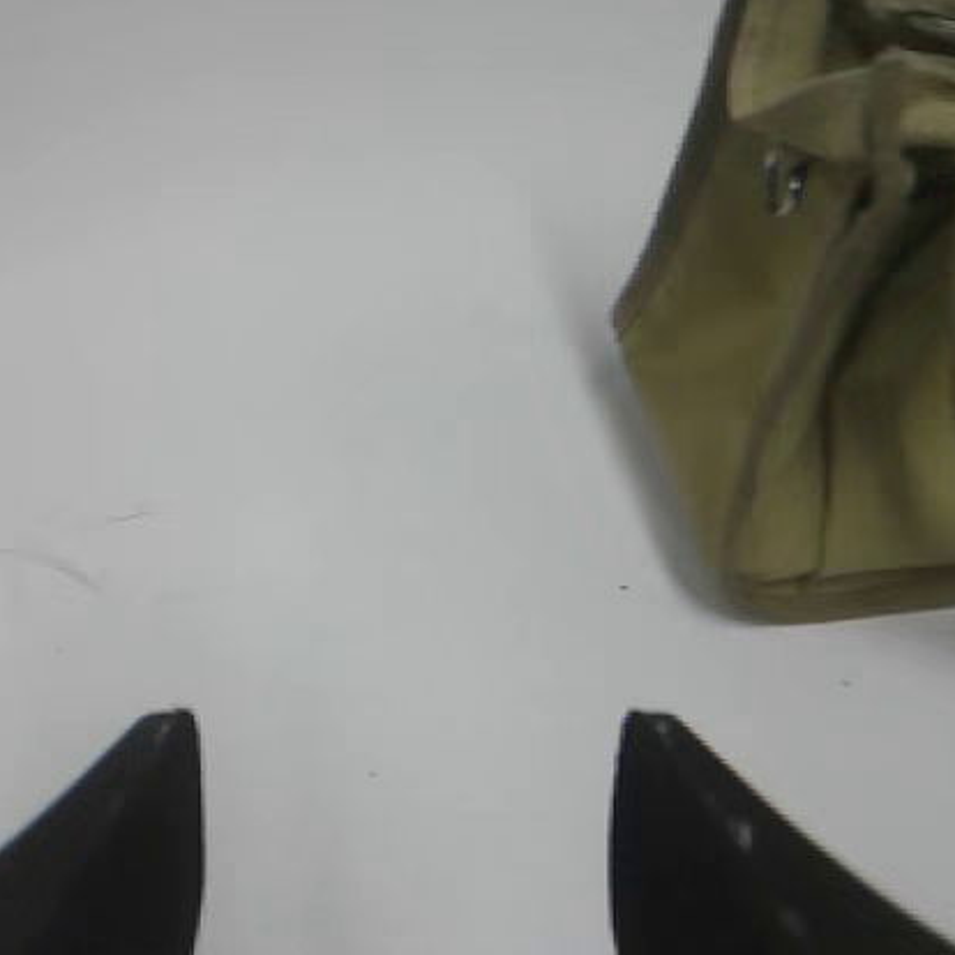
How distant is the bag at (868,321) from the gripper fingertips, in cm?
27.2 cm
